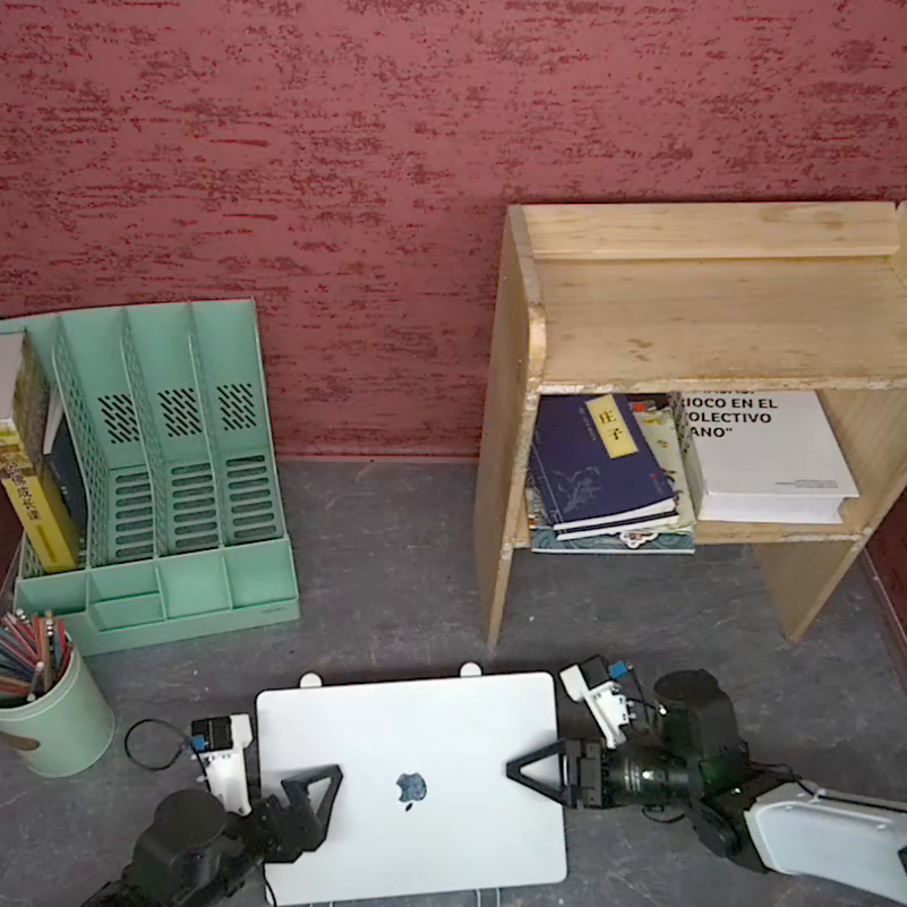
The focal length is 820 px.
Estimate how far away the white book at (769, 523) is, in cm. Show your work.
Real size ≈ 15.1 cm
Opposite edges: (699, 523), (839, 523)
Size in pixels = 839 − 699 = 140 px
Depth = focal length × real size ÷ size in pixels = 820 × 15.1 ÷ 140 = 88.4 cm
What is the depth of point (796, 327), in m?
0.752
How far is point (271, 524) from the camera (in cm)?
113.5
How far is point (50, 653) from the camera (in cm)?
86.3
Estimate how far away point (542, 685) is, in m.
0.853
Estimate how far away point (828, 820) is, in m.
0.582
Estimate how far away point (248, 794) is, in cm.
74.9
